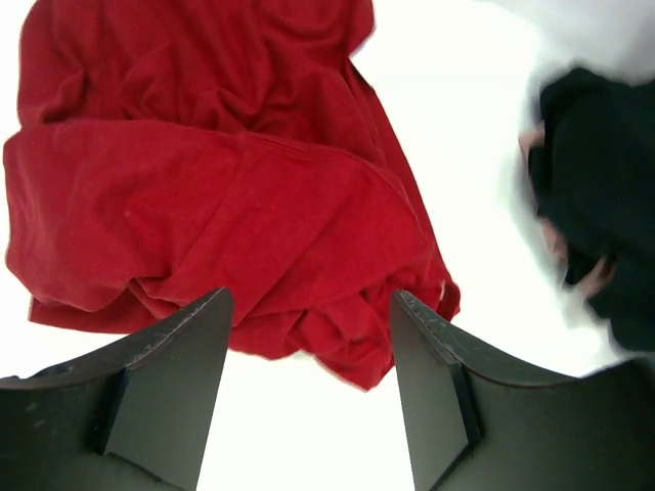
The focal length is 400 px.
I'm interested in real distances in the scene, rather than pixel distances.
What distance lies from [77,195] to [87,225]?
0.060 feet

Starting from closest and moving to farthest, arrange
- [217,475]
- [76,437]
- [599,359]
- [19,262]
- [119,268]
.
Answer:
[76,437]
[119,268]
[19,262]
[217,475]
[599,359]

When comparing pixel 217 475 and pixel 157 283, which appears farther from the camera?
pixel 217 475

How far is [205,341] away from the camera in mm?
117

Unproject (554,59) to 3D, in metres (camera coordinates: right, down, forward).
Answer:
(0.254, -0.212, 0.436)

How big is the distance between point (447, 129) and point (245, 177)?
0.751 feet

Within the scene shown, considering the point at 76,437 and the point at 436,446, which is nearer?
the point at 76,437

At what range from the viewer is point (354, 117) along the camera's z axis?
1.039ft

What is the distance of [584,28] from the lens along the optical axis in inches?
17.93

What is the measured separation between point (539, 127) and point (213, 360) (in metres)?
0.42

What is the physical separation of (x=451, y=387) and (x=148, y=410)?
0.06m

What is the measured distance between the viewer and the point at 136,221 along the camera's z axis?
0.718ft

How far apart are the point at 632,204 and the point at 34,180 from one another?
0.43 metres

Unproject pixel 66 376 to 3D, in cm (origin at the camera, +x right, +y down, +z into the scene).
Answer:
(-4.4, 2.2, 6.8)

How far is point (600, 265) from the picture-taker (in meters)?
0.37

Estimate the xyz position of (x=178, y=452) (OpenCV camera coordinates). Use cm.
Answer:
(-3.6, 5.0, 10.0)

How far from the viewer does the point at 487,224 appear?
394mm

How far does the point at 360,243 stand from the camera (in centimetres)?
25.5

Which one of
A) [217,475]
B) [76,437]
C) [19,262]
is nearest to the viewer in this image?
[76,437]

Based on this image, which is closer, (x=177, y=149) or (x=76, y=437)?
(x=76, y=437)

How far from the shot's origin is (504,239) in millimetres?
401

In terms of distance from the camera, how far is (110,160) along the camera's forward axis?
22.3 cm

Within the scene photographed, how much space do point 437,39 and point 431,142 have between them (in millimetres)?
102
